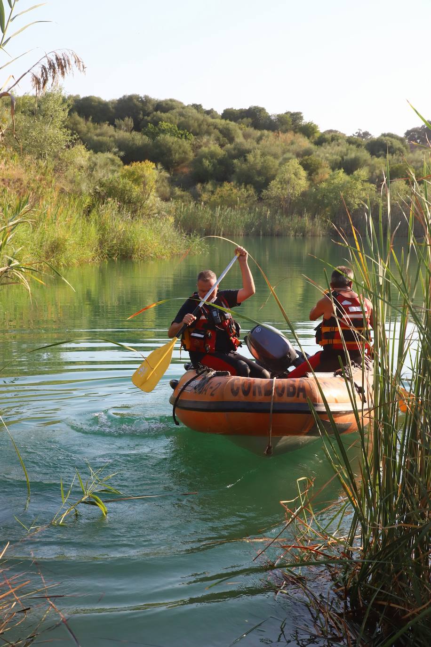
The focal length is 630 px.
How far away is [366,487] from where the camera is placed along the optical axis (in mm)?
2242

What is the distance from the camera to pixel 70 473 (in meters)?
4.09

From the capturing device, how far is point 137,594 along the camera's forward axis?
2656 mm

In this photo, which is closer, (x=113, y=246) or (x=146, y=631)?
(x=146, y=631)

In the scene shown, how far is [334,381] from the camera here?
14.9 ft

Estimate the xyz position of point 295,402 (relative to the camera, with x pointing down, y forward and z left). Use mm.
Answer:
(517, 4117, -526)

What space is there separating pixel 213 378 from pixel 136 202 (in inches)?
599

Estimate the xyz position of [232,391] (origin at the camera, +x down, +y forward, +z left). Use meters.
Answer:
(0.47, 4.32, -0.12)

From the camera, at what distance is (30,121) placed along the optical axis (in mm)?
20812

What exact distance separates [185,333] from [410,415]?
315cm

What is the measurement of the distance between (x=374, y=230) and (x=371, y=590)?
133 centimetres

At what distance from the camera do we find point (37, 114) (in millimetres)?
21688

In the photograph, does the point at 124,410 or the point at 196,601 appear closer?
the point at 196,601

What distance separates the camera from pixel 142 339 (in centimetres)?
781

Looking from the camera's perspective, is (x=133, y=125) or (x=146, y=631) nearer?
(x=146, y=631)

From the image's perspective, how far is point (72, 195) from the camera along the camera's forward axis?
618 inches

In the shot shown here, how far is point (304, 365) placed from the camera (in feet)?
16.8

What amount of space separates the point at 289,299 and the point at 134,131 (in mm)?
40343

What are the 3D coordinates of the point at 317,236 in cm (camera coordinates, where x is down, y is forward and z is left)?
(-434, 3119, -506)

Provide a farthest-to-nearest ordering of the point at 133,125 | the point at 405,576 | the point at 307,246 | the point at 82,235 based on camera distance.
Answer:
the point at 133,125
the point at 307,246
the point at 82,235
the point at 405,576

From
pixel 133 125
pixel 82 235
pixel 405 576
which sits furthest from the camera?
pixel 133 125

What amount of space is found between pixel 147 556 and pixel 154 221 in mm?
16394

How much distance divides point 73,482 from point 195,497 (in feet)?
2.41
